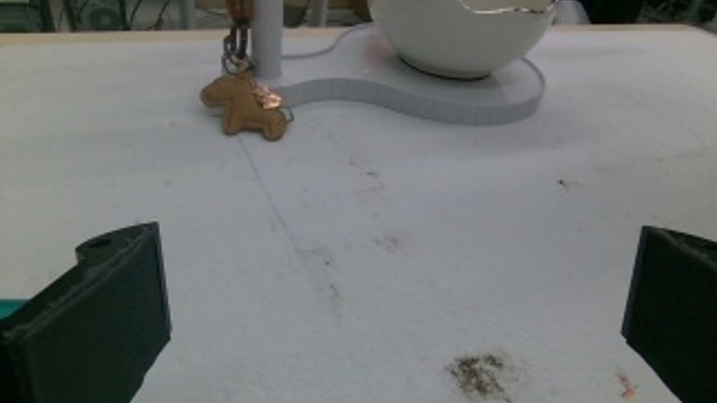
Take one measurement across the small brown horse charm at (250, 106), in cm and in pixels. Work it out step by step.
Real size ≈ 3.6 cm
Edge pixels: (223, 126), (270, 93)
Apparent size = √((270 − 223)² + (126 − 93)²) = 57 px
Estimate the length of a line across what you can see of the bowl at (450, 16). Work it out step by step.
Real size ≈ 12.0 cm
Edge pixels: (372, 15), (552, 15)
Apparent size = 552 − 372 = 180 px
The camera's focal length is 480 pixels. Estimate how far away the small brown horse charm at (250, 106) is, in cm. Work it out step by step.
Depth = focal length × real size / apparent size = 480 × 3.6 / 57 = 30.3 cm
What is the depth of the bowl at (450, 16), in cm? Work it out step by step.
Depth = focal length × real size / apparent size = 480 × 12.0 / 180 = 32.0 cm
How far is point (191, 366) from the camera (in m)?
0.162
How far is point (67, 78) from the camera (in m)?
0.309
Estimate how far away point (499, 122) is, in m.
0.332
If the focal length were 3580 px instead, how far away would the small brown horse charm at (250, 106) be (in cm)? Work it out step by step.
Depth = focal length × real size / apparent size = 3580 × 3.6 / 57 = 226.1 cm
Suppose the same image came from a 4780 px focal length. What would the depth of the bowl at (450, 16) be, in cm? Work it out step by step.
Depth = focal length × real size / apparent size = 4780 × 12.0 / 180 = 318.7 cm
